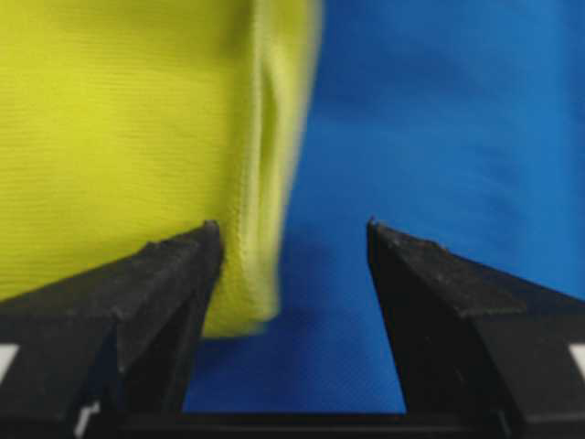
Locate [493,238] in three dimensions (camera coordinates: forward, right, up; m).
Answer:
(0.192, 0.070, -0.007)

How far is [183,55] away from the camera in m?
0.194

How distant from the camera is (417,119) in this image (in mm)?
204

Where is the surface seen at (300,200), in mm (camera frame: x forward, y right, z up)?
(194, 6, 5)

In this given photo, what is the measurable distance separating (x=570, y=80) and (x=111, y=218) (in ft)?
0.549

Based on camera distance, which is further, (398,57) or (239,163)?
(398,57)

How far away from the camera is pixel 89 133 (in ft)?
0.605

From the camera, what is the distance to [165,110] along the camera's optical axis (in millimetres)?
188

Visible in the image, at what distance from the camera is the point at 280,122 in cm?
18.3

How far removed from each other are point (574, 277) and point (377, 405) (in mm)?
77

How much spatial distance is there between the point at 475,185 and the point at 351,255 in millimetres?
50

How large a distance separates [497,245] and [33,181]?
0.149 m

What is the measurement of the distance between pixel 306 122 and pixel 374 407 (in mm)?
96

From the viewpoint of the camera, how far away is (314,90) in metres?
0.206

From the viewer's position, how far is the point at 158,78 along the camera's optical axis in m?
0.192

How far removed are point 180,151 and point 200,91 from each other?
0.022m

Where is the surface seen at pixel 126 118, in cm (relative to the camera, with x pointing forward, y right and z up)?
(18.7, -5.0, 3.1)

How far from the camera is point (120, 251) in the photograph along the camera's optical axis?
17.9cm

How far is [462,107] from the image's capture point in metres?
0.205
